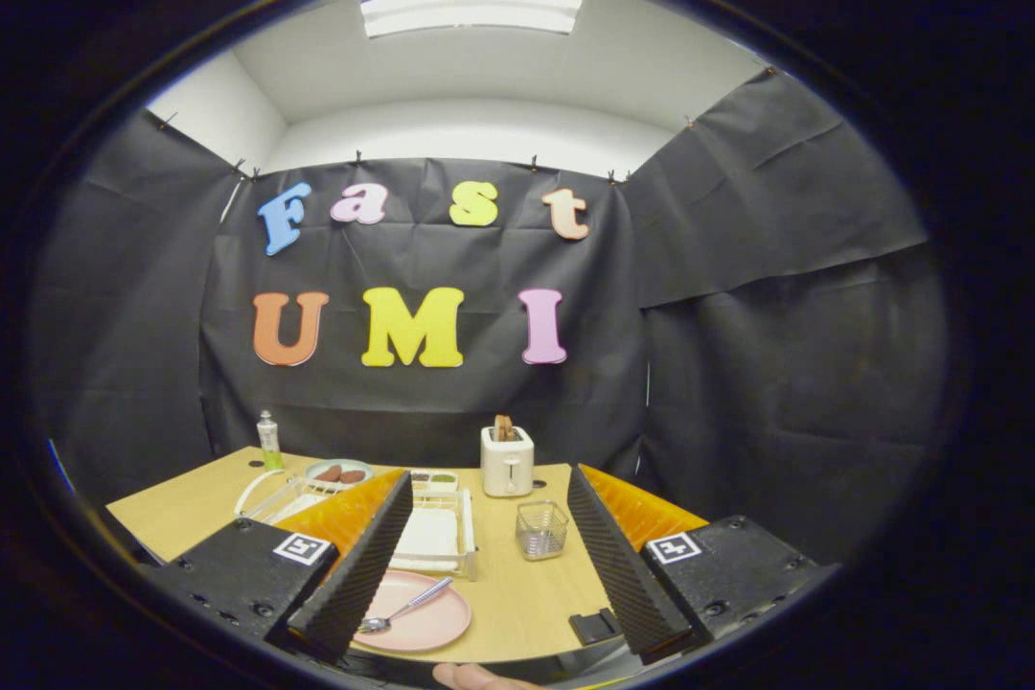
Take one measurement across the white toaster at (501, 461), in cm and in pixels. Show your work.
True size ≈ 12.5 cm
Endpoints: (481, 461), (533, 461)
Size in the image = 533 - 481 = 52 px
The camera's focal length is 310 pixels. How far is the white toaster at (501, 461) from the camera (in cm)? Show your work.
Distance = focal length · true size / size in the image = 310 · 12.5 / 52 = 74.5 cm
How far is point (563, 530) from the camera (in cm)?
42.0
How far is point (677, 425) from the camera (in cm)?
90.3
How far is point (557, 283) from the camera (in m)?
1.125
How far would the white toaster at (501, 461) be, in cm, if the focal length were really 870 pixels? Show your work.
Distance = focal length · true size / size in the image = 870 · 12.5 / 52 = 209.1 cm
